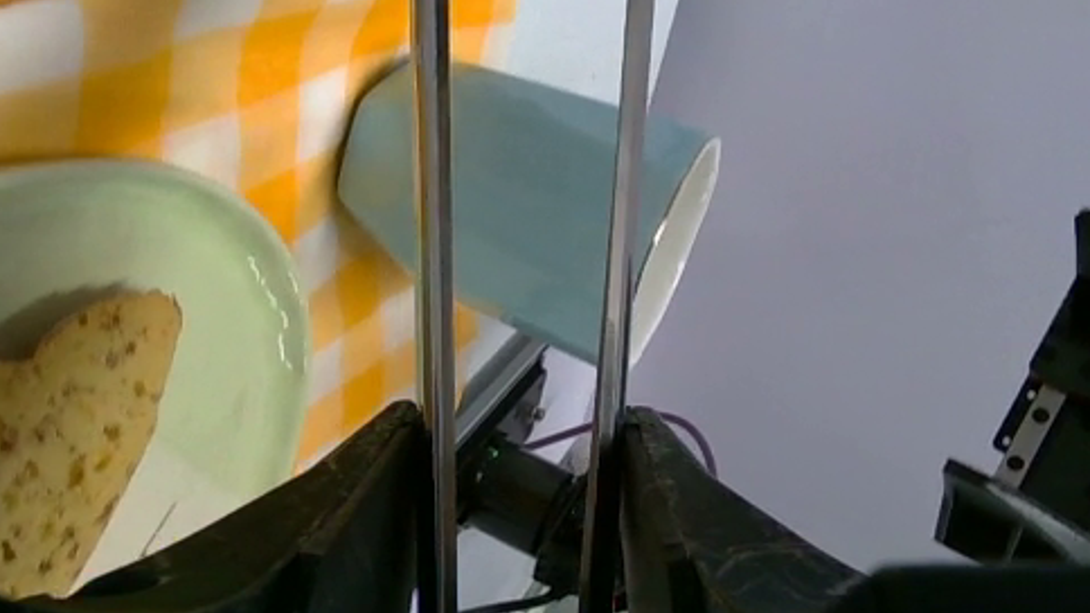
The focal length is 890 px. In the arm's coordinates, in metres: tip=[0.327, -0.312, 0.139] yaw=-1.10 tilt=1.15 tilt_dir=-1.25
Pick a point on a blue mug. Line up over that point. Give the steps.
Blue mug: pixel (532, 147)
Going straight down, the gripper lands at: (25, 213)
Offset right in the picture ≈ 0.107 m
Offset up in the picture ≈ -0.062 m, ignoring height (the point only appears above the landing spot because of the viewpoint)
Picture right, in the arm's axes = (cos(yaw), sin(yaw)) = (cos(-1.10), sin(-1.10)) = (0.454, -0.891)
Picture up, in the arm's axes = (-sin(yaw), cos(yaw)) = (0.891, 0.454)
Move = offset right × picture right + offset up × picture up = 0.107 × (0.454, -0.891) + (-0.062) × (0.891, 0.454) = (-0.007, -0.123) m
Target = tip + move = (0.327, -0.312) + (-0.007, -0.123) = (0.320, -0.435) m
Length of the move = √((-0.007)² + (-0.123)²) = 0.123 m
Lined up already (within 0.02 m)? 0.123 ≥ 0.02, so no
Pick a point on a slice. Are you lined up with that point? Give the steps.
Slice: pixel (1, 494)
Going straight down, the gripper lands at: (25, 213)
Offset right in the picture ≈ -0.045 m
Offset up in the picture ≈ -0.024 m
Picture right, in the arm's axes = (cos(yaw), sin(yaw)) = (cos(-1.10), sin(-1.10)) = (0.454, -0.891)
Picture up, in the arm's axes = (-sin(yaw), cos(yaw)) = (0.891, 0.454)
Move = offset right × picture right + offset up × picture up = -0.045 × (0.454, -0.891) + (-0.024) × (0.891, 0.454) = (-0.042, 0.029) m
Target = tip + move = (0.327, -0.312) + (-0.042, 0.029) = (0.285, -0.283) m
Length of the move = √((-0.042)² + 0.029²) = 0.051 m
Lined up (within 0.02 m)? 0.051 ≥ 0.02, so no
